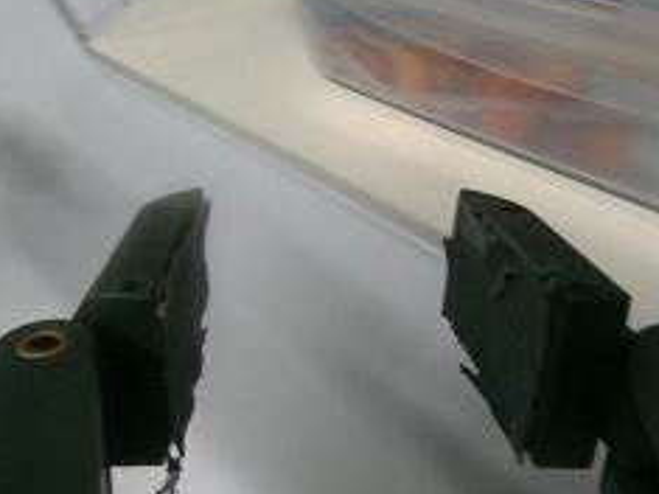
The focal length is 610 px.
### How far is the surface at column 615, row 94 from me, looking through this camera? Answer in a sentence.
Measured from the camera, the surface at column 615, row 94 is 5 inches away.

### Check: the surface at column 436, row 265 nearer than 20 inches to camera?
yes

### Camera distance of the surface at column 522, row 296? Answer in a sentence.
The depth of the surface at column 522, row 296 is 3 inches.

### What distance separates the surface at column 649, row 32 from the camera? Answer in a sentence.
The distance from the camera to the surface at column 649, row 32 is 5 inches.

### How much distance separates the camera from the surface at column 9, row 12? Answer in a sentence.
From the lens, the surface at column 9, row 12 is about 13 inches away.

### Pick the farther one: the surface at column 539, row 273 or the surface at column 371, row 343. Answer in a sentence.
Of the surface at column 539, row 273 and the surface at column 371, row 343, the one with the larger depth is the surface at column 371, row 343.

